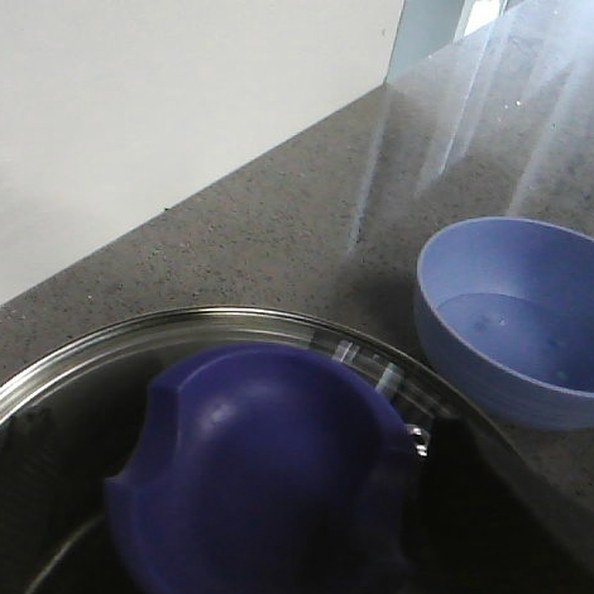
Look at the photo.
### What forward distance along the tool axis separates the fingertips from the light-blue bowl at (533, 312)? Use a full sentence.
Measured along the approach axis, the fingertips are short of the light-blue bowl at (533, 312) by 28.9 centimeters.

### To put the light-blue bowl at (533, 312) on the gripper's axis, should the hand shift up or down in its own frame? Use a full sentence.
For pointing at the light-blue bowl at (533, 312), the required vertical shift in the end effector's frame is down.

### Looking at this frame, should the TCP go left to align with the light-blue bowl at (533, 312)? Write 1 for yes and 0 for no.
0

